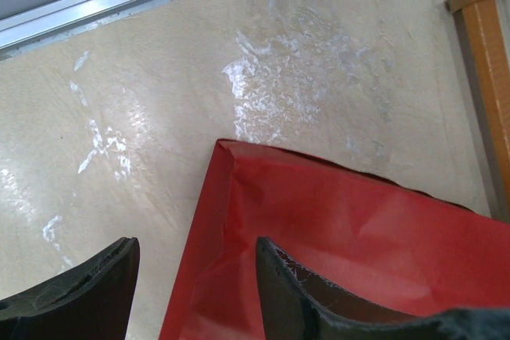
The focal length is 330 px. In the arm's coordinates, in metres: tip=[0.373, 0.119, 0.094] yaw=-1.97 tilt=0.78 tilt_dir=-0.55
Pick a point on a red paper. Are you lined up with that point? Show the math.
Red paper: pixel (423, 256)
Spot straight below the gripper: (183, 215)
Offset right in the picture: about 0.112 m
Offset up in the picture: about -0.010 m
Picture right, in the arm's axes = (cos(yaw), sin(yaw)) = (cos(-1.97), sin(-1.97)) = (-0.389, -0.921)
Picture up, in the arm's axes = (-sin(yaw), cos(yaw)) = (0.921, -0.389)
Move = offset right * picture right + offset up * picture up = 0.112 * (-0.389, -0.921) + (-0.010) * (0.921, -0.389) = (-0.053, -0.099) m
Target = tip + move = (0.373, 0.119) + (-0.053, -0.099) = (0.320, 0.020) m
Distance to move = sqrt((-0.053)^2 + (-0.099)^2) = 0.112 m
Lined up (within 0.02 m)? 0.112 >= 0.02, so no
